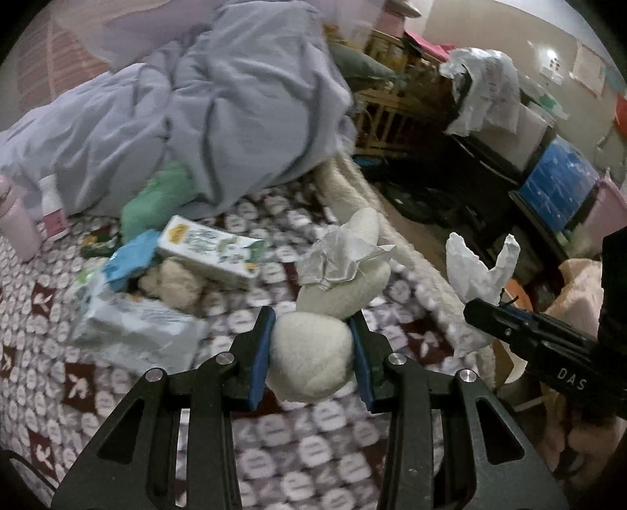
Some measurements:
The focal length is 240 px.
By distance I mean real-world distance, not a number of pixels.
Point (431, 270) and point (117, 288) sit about 13.7 in from each other.
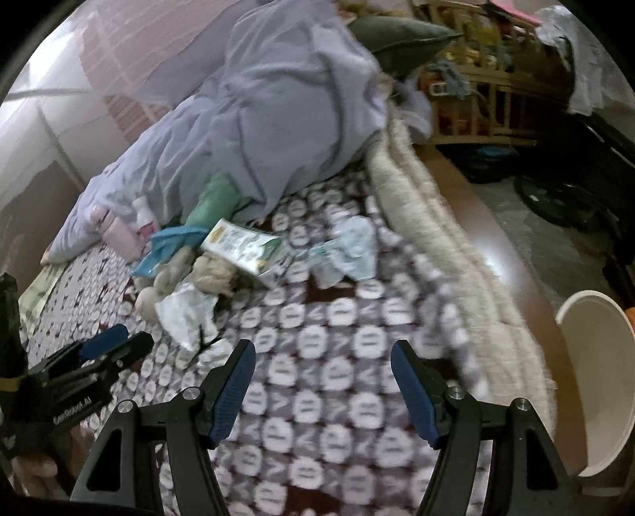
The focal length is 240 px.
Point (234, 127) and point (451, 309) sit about 12.9 in from each other.
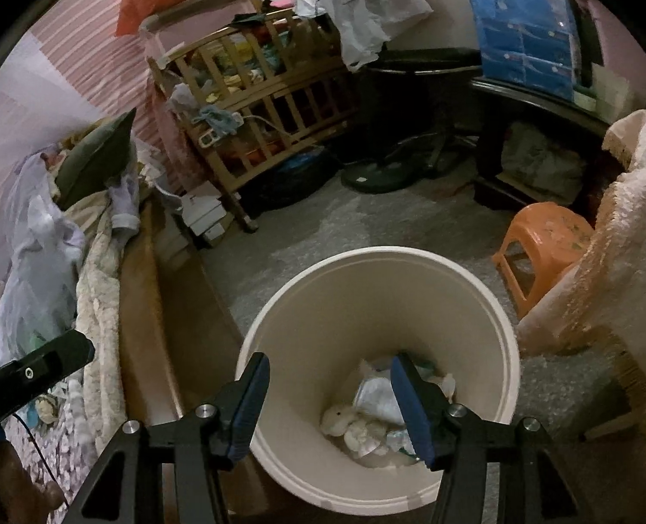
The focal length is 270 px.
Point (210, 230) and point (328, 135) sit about 25.6 in from each other.
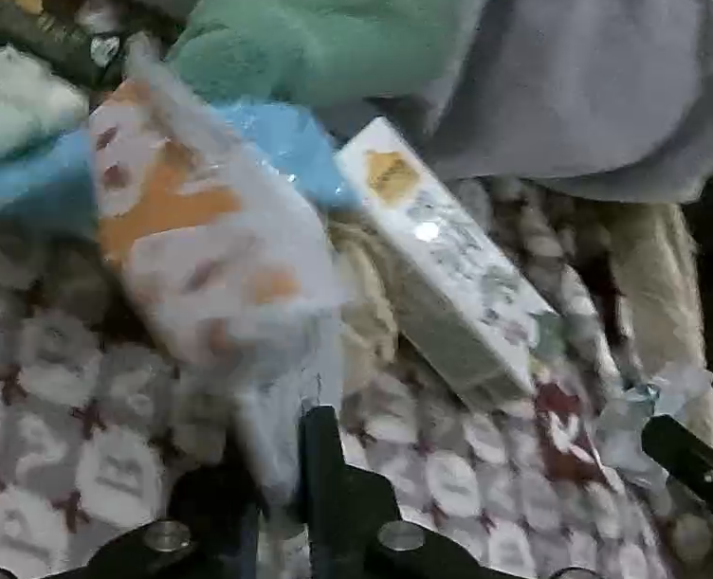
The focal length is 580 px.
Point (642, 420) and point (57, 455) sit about 9.1 in from each other.
